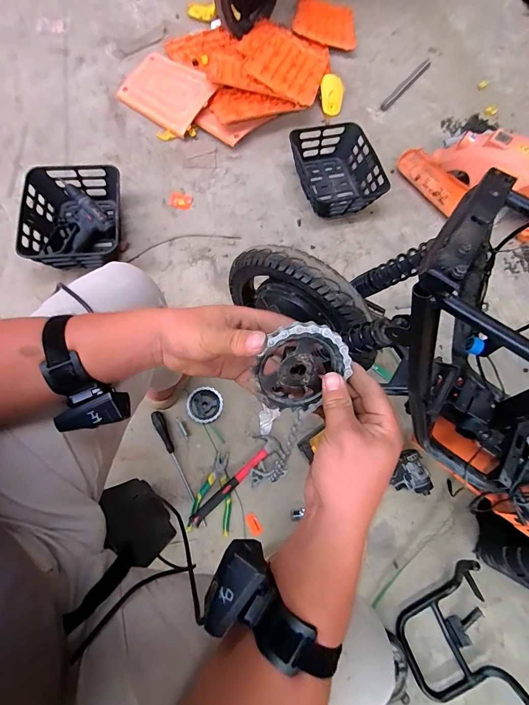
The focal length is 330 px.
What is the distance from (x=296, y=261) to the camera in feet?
1.95

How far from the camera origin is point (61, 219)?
98.8 cm

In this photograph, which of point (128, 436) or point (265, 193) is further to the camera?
point (265, 193)

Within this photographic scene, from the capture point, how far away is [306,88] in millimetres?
1158

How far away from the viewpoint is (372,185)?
3.518ft

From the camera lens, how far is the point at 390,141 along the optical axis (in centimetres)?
123.7

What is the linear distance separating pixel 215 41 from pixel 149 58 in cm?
30.0

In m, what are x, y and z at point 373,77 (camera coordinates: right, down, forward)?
(0.434, -1.099, 1.311)

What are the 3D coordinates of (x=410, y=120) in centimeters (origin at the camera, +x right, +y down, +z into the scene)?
(56.3, -89.2, 126.2)

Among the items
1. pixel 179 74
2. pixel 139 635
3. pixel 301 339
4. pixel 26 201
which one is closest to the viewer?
pixel 301 339

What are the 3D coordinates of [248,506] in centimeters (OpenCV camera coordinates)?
(-3.8, 38.2, 81.1)

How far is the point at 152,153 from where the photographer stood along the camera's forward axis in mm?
1131

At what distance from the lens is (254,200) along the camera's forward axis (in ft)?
3.51

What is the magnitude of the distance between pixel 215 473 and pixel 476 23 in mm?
2109

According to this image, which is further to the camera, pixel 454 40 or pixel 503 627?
pixel 454 40

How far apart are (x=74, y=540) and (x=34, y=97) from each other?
4.943 feet

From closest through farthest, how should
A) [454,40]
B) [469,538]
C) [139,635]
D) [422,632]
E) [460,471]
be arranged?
[139,635]
[460,471]
[422,632]
[469,538]
[454,40]

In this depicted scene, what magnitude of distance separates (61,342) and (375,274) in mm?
538

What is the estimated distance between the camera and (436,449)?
61.9 centimetres

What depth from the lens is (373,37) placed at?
1.39m

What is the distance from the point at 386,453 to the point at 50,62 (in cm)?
162.4

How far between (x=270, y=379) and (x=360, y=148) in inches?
44.45

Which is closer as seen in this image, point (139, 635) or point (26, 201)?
point (139, 635)
